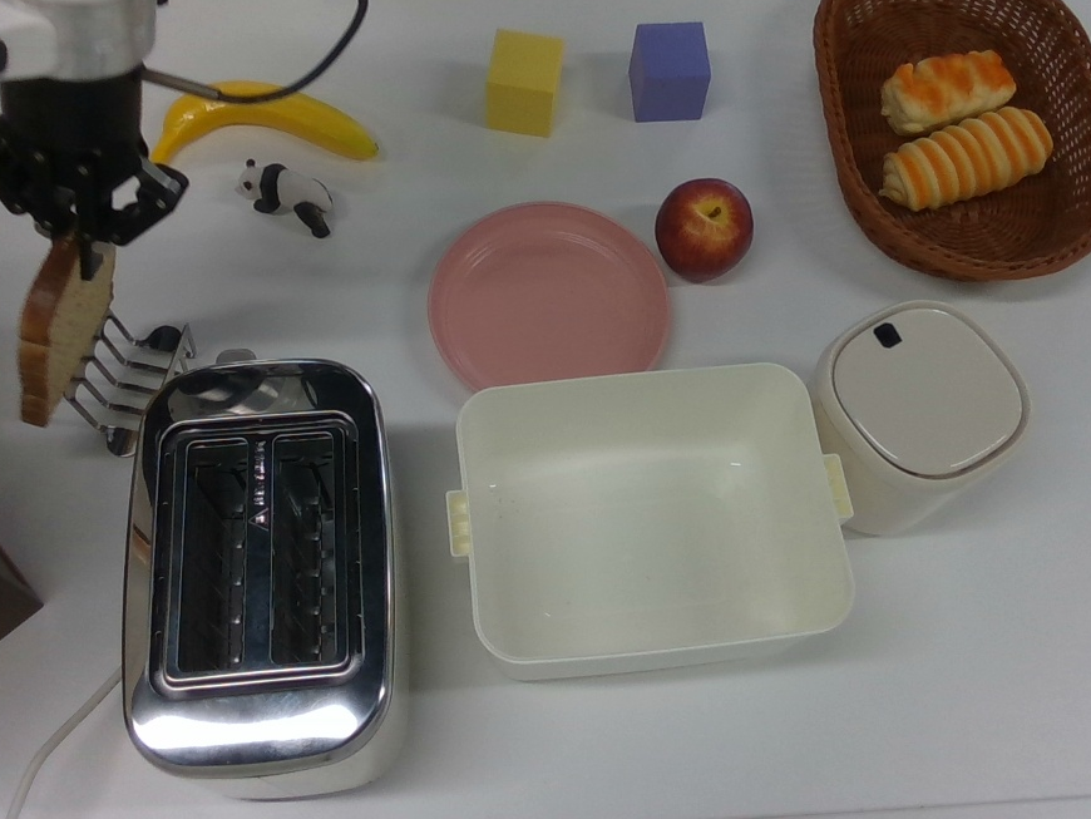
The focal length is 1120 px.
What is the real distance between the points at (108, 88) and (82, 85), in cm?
1.3
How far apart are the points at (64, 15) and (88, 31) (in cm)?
1.4
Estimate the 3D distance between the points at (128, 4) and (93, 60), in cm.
3.5
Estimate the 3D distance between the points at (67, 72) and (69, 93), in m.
0.02
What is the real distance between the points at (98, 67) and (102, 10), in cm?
3.4
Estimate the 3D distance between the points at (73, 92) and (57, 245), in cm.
15.1
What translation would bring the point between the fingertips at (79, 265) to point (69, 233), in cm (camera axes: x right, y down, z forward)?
0.0, -1.9, -1.6
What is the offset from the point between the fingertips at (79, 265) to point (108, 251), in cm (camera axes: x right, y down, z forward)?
2.3, -0.8, -1.1
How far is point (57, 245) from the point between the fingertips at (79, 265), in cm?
2.8
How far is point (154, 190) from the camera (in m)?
0.67
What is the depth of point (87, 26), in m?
0.55
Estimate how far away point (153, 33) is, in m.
0.59
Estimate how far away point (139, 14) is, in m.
0.57
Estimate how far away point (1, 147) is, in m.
0.66
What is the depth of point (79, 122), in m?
0.60
